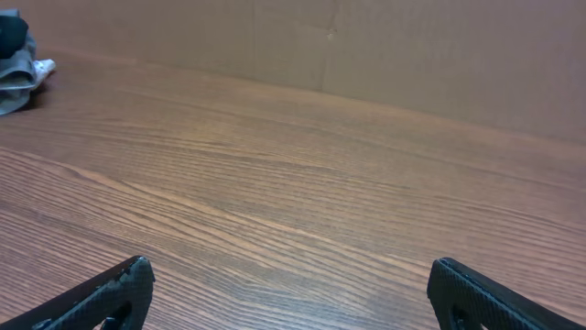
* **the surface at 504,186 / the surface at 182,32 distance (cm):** 64.6
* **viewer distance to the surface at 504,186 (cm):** 40.7
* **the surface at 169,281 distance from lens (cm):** 25.8
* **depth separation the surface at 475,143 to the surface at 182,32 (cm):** 12.8
